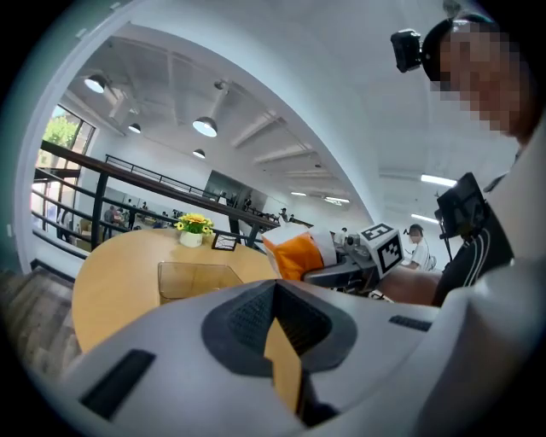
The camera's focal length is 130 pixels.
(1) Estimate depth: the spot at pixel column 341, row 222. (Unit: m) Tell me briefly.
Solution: 5.45 m from the camera.
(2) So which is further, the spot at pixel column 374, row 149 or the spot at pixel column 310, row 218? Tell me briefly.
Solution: Farther: the spot at pixel column 310, row 218
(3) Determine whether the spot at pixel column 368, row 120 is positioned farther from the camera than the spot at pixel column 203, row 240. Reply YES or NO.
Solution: YES
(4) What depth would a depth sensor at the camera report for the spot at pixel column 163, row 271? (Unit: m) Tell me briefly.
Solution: About 0.23 m.
